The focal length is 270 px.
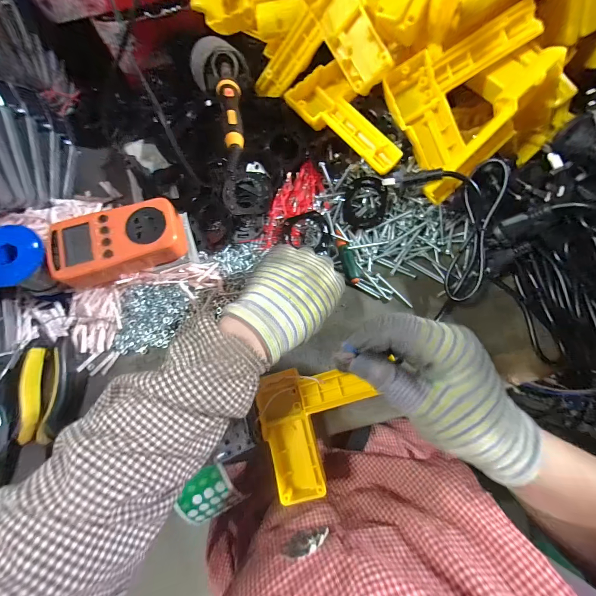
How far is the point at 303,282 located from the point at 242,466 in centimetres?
34.0

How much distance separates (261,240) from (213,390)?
0.191 m

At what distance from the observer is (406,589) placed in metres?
0.160

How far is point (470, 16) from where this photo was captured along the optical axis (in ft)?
0.893

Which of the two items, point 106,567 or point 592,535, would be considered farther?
point 592,535

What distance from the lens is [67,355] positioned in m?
0.284

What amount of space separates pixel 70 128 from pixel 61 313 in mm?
247

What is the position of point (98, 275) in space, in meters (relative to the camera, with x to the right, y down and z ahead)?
(-0.198, -0.022, 0.267)

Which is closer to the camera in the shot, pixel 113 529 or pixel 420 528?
pixel 113 529

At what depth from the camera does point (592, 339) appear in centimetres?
27.8

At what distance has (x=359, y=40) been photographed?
0.936ft

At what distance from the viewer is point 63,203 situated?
31.1 centimetres

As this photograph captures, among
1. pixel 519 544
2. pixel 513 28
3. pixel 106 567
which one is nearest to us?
pixel 106 567

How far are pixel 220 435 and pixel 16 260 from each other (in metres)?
0.266

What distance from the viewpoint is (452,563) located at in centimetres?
18.0

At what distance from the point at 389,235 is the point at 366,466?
0.869ft

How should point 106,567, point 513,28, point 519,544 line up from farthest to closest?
1. point 513,28
2. point 519,544
3. point 106,567

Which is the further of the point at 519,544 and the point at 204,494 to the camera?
the point at 204,494

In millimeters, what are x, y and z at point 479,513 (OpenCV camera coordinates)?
(139, 166, 207)

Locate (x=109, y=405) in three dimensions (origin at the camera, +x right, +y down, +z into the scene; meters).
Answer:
(-0.139, 0.079, 0.199)

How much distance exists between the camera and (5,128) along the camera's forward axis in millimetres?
269

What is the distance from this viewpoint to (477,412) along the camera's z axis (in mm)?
164

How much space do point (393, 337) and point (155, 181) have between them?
309 mm
